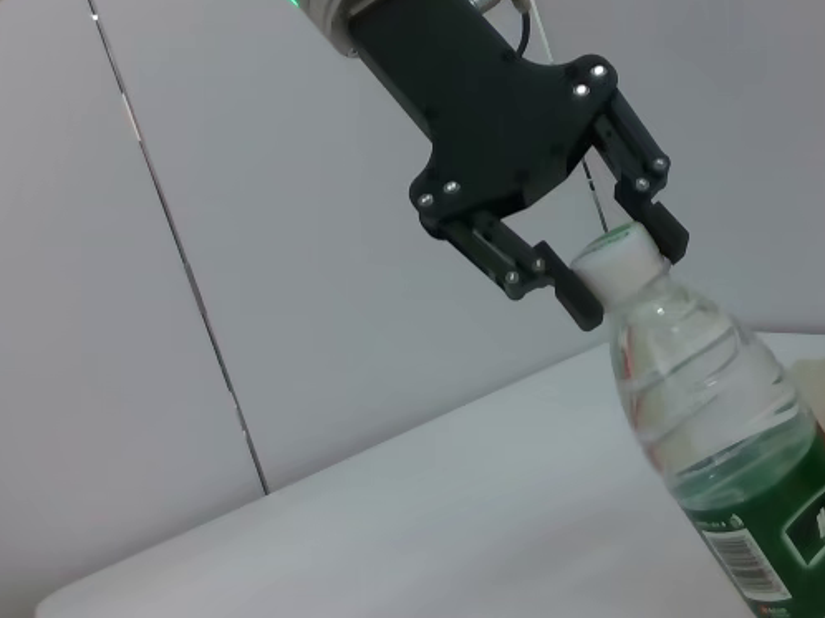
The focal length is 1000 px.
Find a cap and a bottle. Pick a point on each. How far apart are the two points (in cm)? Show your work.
Cap: at (622, 260), depth ≈ 35.6 cm
Bottle: at (742, 453), depth ≈ 33.1 cm
Gap across the image ≈ 7.2 cm
Depth gap = 35.6 - 33.1 = 2.5 cm
Straight-line distance = √(gap across the image² + depth gap²) = √(7.2² + 2.5²) = 7.6 cm
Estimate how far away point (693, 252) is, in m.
0.917
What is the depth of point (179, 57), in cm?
86.3
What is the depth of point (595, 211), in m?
1.014
